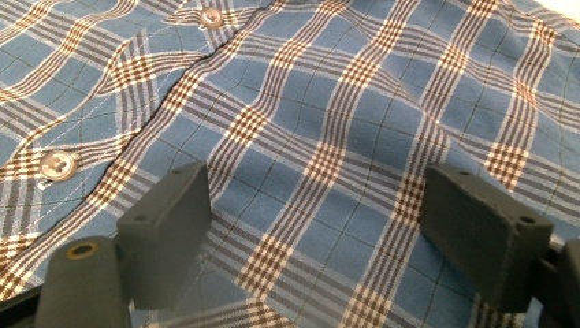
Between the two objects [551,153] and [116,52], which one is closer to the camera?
[551,153]

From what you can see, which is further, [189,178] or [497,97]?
[497,97]

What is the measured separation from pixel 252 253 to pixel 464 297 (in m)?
0.064

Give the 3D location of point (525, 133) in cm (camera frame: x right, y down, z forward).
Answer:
(8.9, -1.1, 11.1)

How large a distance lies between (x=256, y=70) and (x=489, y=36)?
4.90 inches

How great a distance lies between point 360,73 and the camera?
12.3 cm

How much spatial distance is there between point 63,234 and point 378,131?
0.110 m

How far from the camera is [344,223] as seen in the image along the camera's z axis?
0.098 meters

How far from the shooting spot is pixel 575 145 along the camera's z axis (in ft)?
0.377

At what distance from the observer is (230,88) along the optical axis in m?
0.133

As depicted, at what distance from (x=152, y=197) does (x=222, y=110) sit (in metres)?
0.056

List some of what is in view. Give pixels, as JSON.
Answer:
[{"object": "button placket", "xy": [59, 164]}]

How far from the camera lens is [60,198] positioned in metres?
0.103

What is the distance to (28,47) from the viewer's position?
156 mm

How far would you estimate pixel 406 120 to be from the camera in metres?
0.103

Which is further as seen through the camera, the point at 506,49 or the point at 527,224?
the point at 506,49

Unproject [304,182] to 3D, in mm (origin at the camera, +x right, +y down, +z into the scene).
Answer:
(5, 7, 106)

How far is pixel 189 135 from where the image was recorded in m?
0.115
